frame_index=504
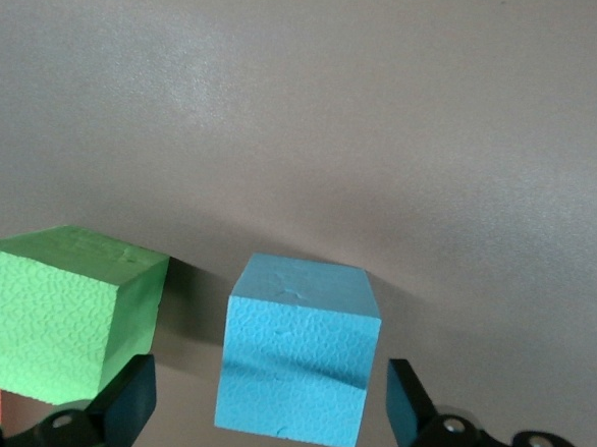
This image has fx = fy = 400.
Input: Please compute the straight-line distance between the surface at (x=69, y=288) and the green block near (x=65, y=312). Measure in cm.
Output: 1.0 centimetres
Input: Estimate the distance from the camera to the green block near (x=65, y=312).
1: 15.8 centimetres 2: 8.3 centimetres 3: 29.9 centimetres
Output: 1
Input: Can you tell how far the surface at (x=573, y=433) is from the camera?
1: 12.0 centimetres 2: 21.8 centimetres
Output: 2
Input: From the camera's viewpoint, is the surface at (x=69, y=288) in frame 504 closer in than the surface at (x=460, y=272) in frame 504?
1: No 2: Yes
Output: 2
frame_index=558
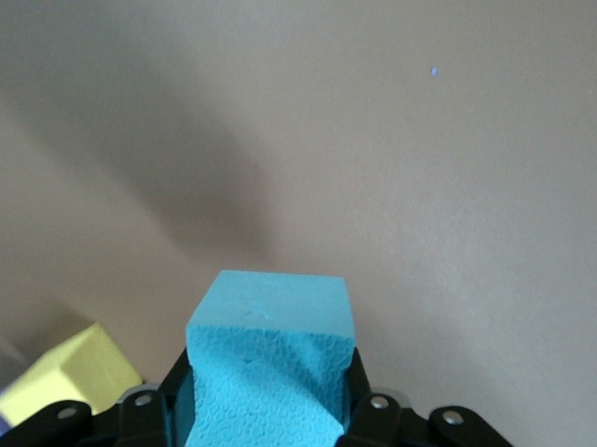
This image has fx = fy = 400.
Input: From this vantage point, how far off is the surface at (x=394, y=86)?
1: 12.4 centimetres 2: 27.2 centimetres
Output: 2
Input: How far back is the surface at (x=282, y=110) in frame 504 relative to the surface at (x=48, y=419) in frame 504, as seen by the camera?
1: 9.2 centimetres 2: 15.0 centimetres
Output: 1
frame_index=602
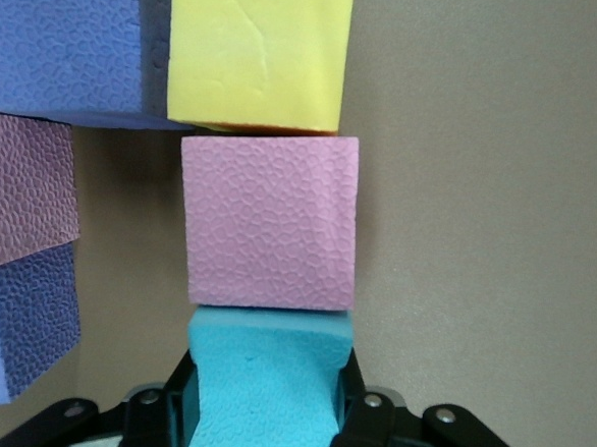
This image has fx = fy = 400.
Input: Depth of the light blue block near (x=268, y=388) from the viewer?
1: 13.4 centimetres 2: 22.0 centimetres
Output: 1
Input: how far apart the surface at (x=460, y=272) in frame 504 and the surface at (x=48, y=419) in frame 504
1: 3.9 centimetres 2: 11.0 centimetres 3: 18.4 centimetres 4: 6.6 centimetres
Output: 3
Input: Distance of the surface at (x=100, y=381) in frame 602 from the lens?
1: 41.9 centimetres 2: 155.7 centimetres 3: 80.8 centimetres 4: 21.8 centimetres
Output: 4
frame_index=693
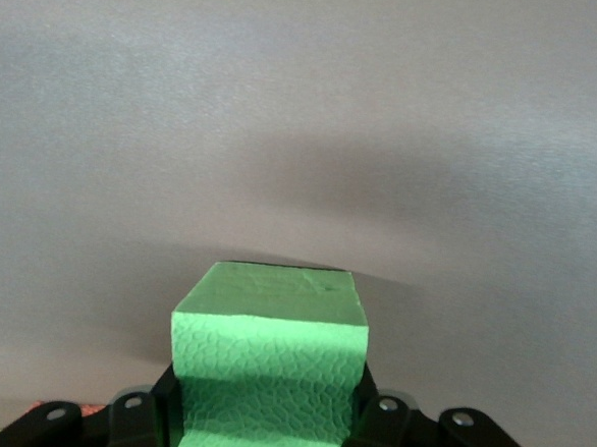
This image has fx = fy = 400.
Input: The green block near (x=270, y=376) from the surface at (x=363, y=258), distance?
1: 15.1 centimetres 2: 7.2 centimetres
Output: 2
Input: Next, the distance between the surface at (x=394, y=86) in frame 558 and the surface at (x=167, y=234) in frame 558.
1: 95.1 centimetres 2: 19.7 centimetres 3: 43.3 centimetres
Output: 2
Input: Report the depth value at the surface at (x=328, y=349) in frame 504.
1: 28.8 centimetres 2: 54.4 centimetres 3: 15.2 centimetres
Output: 3
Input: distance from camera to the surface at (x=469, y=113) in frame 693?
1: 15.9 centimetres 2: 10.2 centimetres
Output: 1
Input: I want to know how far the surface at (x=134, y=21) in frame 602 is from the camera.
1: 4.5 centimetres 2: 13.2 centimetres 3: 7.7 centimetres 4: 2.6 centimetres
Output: 2
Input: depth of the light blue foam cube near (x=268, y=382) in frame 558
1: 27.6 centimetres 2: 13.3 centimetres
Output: 2
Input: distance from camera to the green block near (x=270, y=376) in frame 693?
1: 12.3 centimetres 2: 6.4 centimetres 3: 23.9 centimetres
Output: 1
